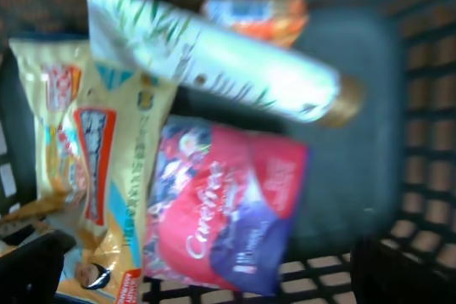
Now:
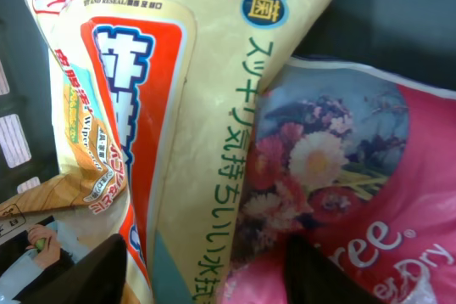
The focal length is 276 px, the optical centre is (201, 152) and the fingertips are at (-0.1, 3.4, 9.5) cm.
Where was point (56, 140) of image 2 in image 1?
[35, 178]
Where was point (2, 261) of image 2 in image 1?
[22, 237]
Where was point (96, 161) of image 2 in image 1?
[66, 185]
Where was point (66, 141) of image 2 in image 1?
[46, 177]
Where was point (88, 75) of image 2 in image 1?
[74, 134]
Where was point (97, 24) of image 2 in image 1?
[82, 110]
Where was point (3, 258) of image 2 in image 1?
[22, 236]
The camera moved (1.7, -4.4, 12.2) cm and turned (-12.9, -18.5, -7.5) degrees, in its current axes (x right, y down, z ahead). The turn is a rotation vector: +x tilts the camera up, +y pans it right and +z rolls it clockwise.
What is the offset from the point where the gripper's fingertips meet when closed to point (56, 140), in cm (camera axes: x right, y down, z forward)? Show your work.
Same point in image 1: (35, 178)
Lens distortion: small
Without the rotation = (35, 178) rotated by (12.9, 18.5, 7.5) degrees = (141, 102)
Shift in x = 141 - 56 = 85 px
Pixels from centre = 141 - 201 = -60 px
Depth = (focal length * move right - pixels from centre * move ahead) / shift = (276 * 1.7 - (-60) * 12.2) / 85 = (469.2 - (-732)) / 85 = 1201.2 / 85 = 14.1 cm
Right of the camera = (x - centre x) * depth / focal length = (56 - 201) * 14.1 / 276 = -7.4 cm
Down from the camera = (y - centre y) * depth / focal length = (140 - 152) * 14.1 / 276 = -0.6 cm
From the fingertips = (right, down, depth) - fingertips = (-7.4, -0.6, 14.1) - (-0.1, 3.4, 9.5) = (-7.3, -4.0, 4.6) cm
Would closing now pinch that exact spot? no
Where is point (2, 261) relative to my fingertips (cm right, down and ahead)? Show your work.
Same point in image 1: (22, 237)
Lens distortion: small
Without the rotation = (22, 237) rotated by (12.9, 18.5, 7.5) degrees = (129, 151)
Shift in x = 129 - 2 = 127 px
Pixels from centre = 129 - 201 = -72 px
Depth = (focal length * move right - pixels from centre * move ahead) / shift = (276 * 1.7 - (-72) * 12.2) / 127 = (469.2 - (-878.4)) / 127 = 1347.6 / 127 = 10.6 cm
Right of the camera = (x - centre x) * depth / focal length = (2 - 201) * 10.6 / 276 = -7.6 cm
Down from the camera = (y - centre y) * depth / focal length = (261 - 152) * 10.6 / 276 = 4.2 cm
From the fingertips = (right, down, depth) - fingertips = (-7.6, 4.2, 10.6) - (-0.1, 3.4, 9.5) = (-7.5, 0.8, 1.1) cm
Would closing now pinch that exact spot? no
